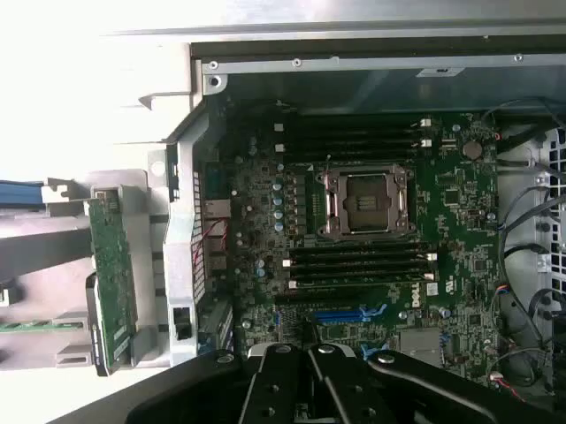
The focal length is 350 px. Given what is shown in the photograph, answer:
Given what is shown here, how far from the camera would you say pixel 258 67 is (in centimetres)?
20.8

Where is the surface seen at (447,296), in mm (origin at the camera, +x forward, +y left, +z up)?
(369, -175, -86)

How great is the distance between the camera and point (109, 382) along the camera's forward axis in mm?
375

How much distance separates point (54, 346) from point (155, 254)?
0.476 ft

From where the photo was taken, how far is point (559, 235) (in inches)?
14.40

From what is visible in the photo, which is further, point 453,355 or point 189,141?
point 453,355

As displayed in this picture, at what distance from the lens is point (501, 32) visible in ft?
1.191

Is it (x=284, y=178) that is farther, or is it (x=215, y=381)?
(x=284, y=178)

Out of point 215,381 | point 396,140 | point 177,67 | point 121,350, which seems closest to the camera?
point 215,381

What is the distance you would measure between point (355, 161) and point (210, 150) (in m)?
0.153

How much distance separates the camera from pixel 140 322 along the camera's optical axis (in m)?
0.372

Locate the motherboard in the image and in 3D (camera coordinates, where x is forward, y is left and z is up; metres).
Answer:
(266, 256), at (0.360, 0.016, -0.042)

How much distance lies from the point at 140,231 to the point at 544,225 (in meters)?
0.438

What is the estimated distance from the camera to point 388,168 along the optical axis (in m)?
0.360

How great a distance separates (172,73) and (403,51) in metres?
0.139

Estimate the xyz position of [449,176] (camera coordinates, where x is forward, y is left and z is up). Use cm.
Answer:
(36.4, -17.6, 4.2)

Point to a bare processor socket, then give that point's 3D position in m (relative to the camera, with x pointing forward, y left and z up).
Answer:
(364, 203), at (0.360, -0.085, 0.013)

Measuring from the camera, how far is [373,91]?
28.9 cm

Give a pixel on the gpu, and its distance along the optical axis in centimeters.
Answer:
(111, 281), 31.1 centimeters

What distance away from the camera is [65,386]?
37.5cm
